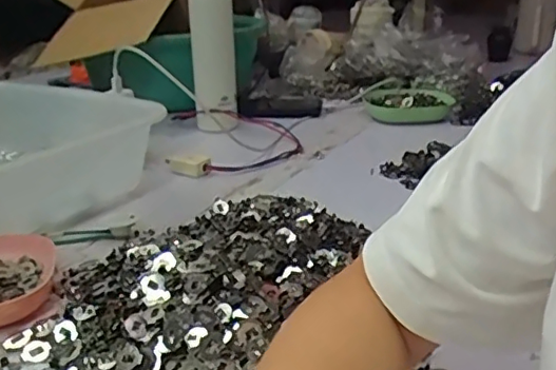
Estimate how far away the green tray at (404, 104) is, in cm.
102.2
